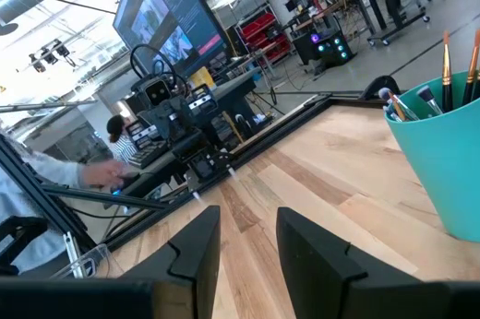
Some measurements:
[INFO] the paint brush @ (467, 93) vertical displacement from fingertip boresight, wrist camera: up 2.7 cm
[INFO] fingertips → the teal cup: 19.9 cm
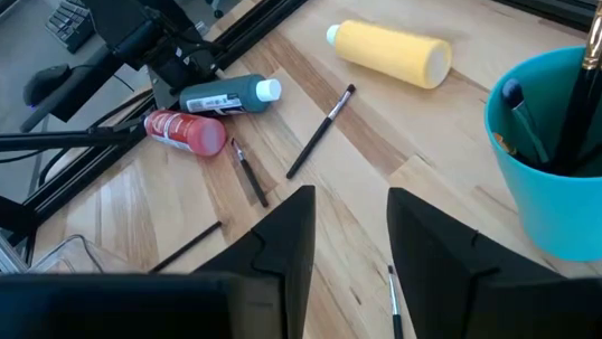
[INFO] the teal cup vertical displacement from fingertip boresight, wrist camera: down 3.5 cm
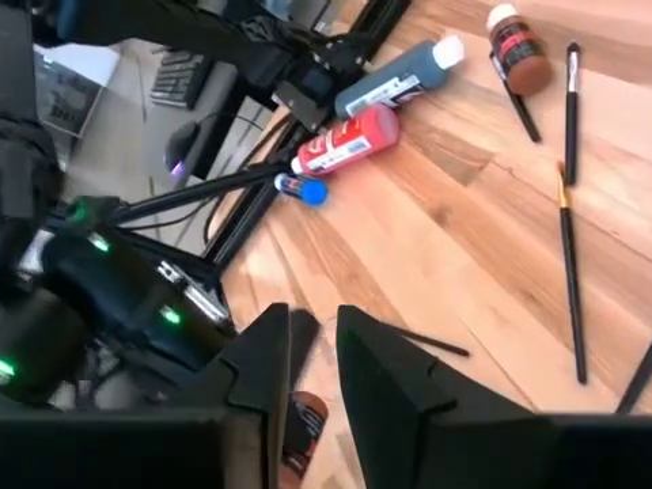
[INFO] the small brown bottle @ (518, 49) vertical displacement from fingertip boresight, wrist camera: up 8.2 cm
